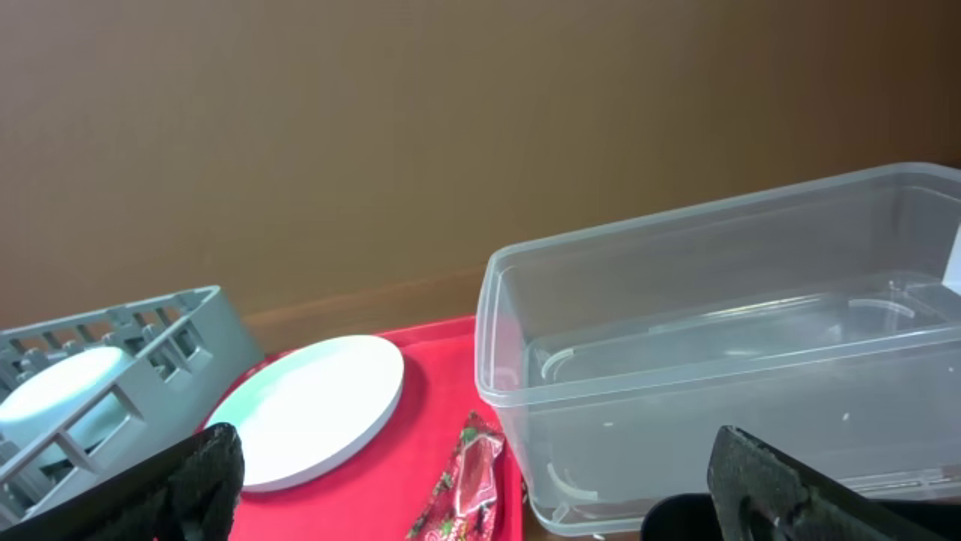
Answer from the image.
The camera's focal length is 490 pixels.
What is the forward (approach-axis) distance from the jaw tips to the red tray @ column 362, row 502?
Estimated 16.3 centimetres.

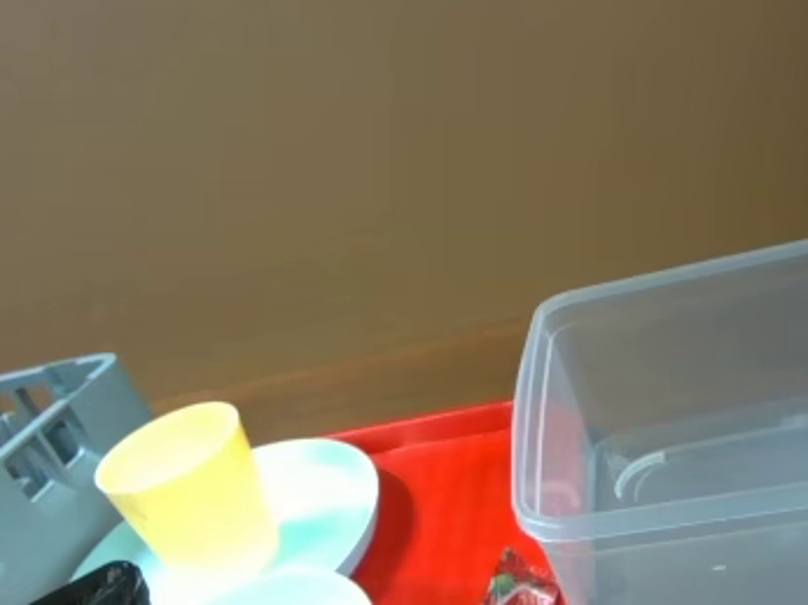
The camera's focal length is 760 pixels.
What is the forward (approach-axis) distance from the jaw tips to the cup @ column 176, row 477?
Estimated 22.6 centimetres.

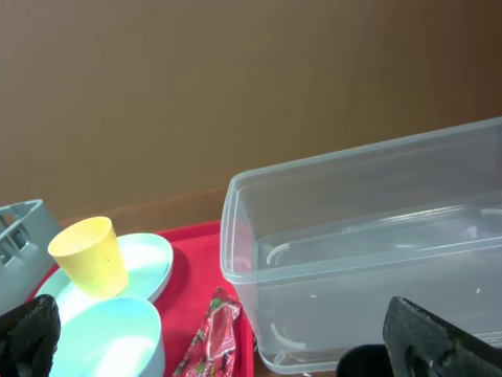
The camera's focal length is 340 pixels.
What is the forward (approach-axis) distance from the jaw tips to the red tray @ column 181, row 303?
Estimated 21.8 centimetres.

